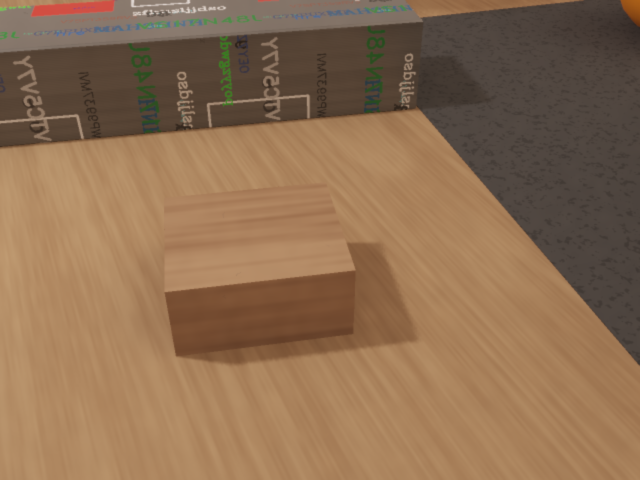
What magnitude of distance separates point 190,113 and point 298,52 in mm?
47

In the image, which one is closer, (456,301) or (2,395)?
(2,395)

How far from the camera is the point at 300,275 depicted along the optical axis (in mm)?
174

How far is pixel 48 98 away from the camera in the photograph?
0.850 ft

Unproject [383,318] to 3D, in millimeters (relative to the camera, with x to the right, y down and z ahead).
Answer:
(17, 21, 193)

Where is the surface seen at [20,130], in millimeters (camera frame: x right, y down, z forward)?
(-111, -41, 264)

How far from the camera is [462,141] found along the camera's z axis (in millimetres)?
270

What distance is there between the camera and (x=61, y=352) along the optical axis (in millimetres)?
184

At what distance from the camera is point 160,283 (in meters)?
0.20

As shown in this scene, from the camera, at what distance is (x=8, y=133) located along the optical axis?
0.26m

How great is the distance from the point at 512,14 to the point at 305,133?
168mm

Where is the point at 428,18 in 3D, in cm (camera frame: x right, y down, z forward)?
(5.7, -11.6, 37.4)

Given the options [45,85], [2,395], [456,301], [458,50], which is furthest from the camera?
[458,50]

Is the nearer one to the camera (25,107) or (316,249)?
(316,249)

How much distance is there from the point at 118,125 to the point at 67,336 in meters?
0.11

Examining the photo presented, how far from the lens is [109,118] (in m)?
0.27

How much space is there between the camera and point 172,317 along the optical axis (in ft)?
0.57

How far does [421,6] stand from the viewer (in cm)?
38.9

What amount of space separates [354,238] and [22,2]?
0.28 meters

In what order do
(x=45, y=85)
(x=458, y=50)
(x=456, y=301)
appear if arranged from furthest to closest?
1. (x=458, y=50)
2. (x=45, y=85)
3. (x=456, y=301)

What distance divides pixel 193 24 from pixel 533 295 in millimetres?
157

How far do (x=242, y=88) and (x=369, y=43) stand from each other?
0.167ft
